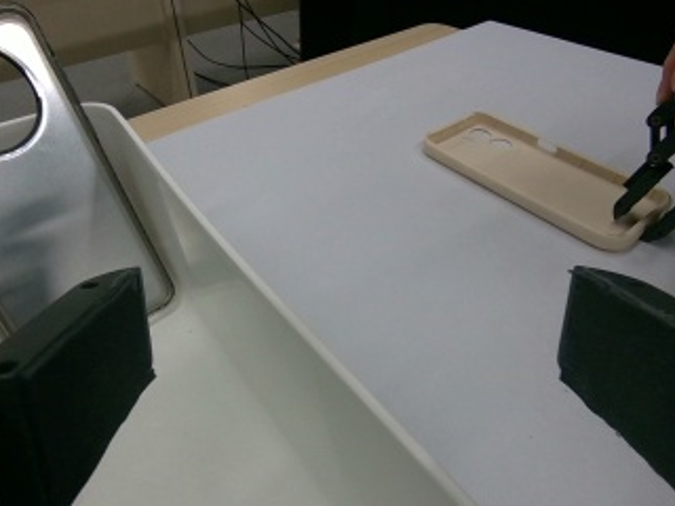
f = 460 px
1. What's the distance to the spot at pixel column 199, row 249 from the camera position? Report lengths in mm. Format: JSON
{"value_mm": 183}
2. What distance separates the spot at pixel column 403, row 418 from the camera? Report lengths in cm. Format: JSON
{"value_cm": 21}
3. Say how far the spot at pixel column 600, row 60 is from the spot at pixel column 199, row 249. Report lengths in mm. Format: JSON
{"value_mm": 535}
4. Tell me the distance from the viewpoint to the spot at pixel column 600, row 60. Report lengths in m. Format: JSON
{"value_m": 0.52}
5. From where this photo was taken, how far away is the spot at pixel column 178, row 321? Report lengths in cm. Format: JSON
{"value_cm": 25}
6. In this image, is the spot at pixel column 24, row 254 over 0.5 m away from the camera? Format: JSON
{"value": false}
